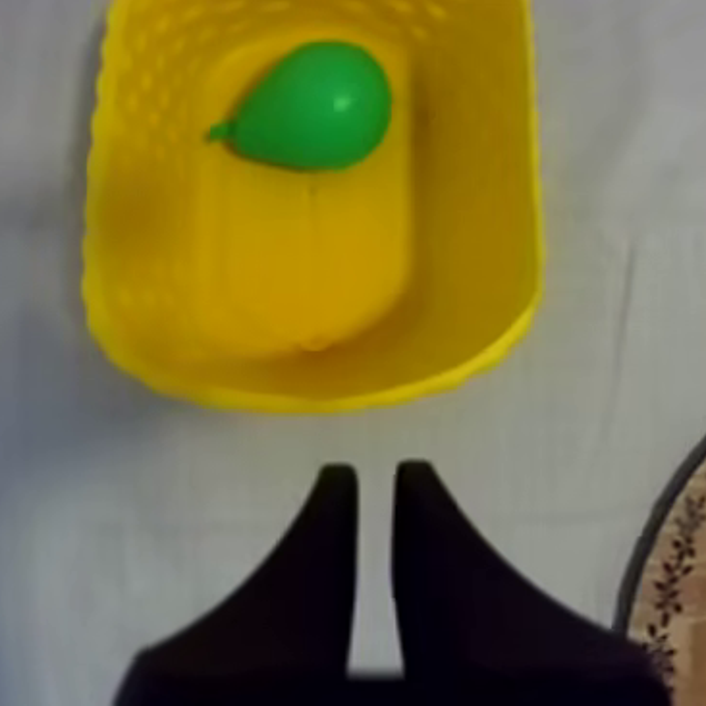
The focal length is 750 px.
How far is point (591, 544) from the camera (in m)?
0.409
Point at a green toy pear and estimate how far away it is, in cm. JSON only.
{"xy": [307, 126], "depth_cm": 34.7}
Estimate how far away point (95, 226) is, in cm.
28.9
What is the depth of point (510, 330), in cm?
29.5
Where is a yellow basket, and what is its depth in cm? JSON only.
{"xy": [299, 292], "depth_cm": 40.3}
